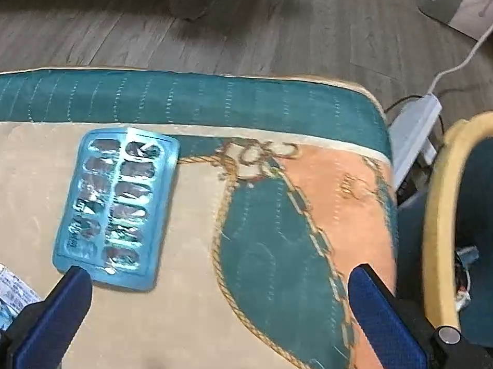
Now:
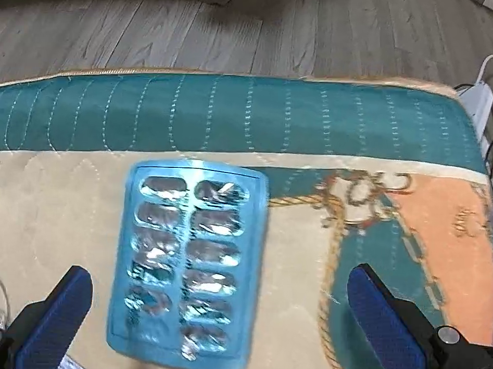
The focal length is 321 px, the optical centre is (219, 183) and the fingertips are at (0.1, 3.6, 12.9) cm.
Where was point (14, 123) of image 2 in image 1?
[4, 102]
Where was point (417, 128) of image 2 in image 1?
[308, 110]
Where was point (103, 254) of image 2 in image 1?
[59, 196]
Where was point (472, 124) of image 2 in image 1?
[379, 116]
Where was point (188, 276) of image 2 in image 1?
[114, 208]
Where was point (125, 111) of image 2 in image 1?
[85, 94]
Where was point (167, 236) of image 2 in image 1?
[103, 179]
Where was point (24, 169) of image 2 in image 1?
[8, 136]
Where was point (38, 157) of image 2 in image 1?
[20, 127]
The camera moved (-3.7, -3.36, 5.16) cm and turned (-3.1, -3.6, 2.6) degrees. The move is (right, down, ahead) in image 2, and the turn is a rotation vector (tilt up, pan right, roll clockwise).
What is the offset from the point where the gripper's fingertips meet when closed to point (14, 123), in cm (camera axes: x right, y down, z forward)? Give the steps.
In image 1: (4, 102)
Lens distortion: too large to triangulate
Depth ≈ 17.2 cm
Right of the camera ≈ -13.1 cm
Down from the camera ≈ -3.8 cm
Offset = (right, down, depth) - fingertips = (-13.1, -3.8, 17.2) - (0.1, 3.6, 12.9) = (-13.2, -7.4, 4.3) cm
Between the fingers? no
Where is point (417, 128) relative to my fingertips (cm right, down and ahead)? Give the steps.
In image 1: (308, 110)
Lens distortion: too large to triangulate
Depth ≈ 15.0 cm
Right of the camera ≈ 10.8 cm
Down from the camera ≈ -3.0 cm
Offset = (right, down, depth) - fingertips = (10.8, -3.0, 15.0) - (0.1, 3.6, 12.9) = (10.7, -6.6, 2.1) cm
Between the fingers? no
